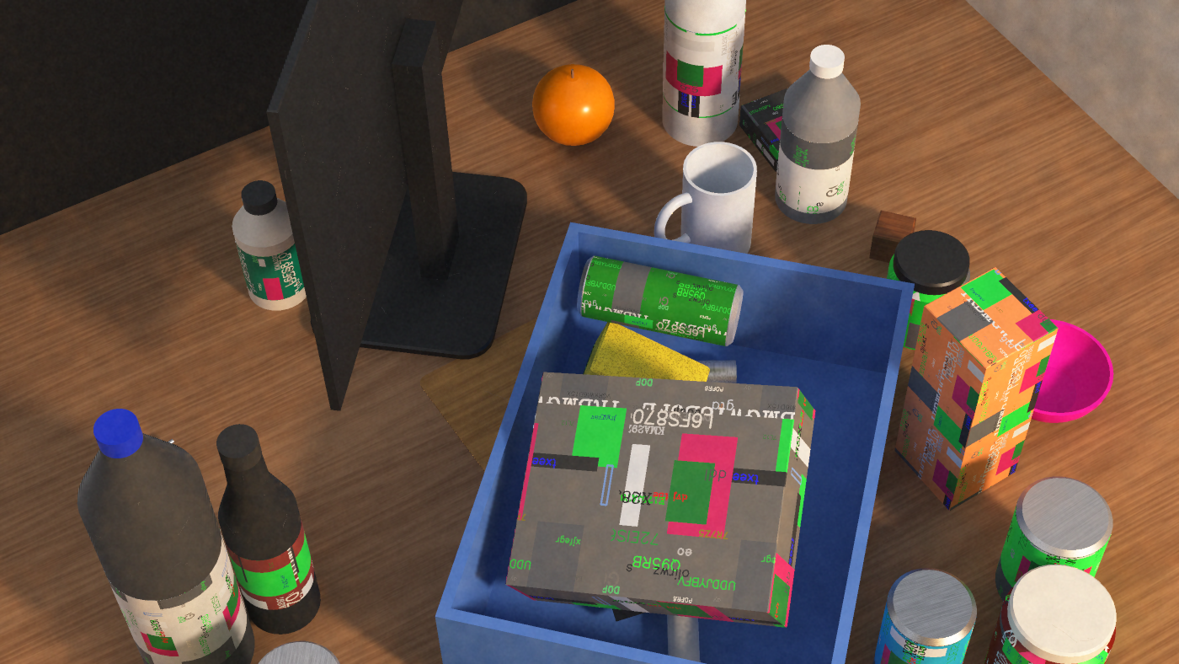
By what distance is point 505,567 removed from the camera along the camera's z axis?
151.5 centimetres

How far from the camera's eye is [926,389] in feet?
4.874

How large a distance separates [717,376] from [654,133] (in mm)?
328

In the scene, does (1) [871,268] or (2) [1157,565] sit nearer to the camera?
(2) [1157,565]

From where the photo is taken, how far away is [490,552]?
146.7 cm

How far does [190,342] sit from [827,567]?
0.611m

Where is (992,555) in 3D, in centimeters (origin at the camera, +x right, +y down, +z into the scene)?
(33.4, 18.6, 152.0)

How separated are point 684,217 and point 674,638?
42.7 cm

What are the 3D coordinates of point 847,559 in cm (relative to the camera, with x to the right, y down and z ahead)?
(21.3, 18.8, 151.4)

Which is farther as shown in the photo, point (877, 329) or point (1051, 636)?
point (877, 329)

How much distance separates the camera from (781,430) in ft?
4.472

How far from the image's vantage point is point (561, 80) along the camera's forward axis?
5.808 feet

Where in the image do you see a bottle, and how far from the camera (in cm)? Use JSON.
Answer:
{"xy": [817, 141], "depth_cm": 166.0}

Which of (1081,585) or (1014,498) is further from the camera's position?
(1014,498)

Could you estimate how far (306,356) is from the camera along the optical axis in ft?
5.446

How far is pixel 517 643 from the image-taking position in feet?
4.447

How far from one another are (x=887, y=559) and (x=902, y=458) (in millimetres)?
103

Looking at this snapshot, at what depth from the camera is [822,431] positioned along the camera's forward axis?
5.233 feet
